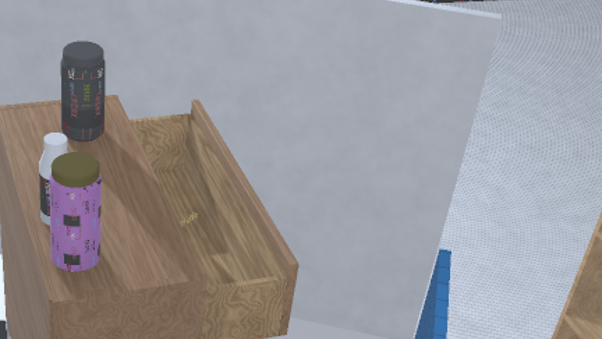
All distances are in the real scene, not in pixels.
Operator: Please determine how far apart point x=53, y=193 and point x=237, y=285 are.
Robot: approx. 0.28 m
Operator: Guess how far point x=303, y=293 is from the lens.
Robot: approx. 2.10 m
Operator: How far away does the jar at pixel x=82, y=91 sit from the point where this was shot?
Robot: approx. 1.41 m
Operator: Estimate the distance from the camera to point x=237, y=285.
Robot: approx. 1.29 m
Operator: Depth estimate for point x=421, y=328, please.
Robot: approx. 1.77 m
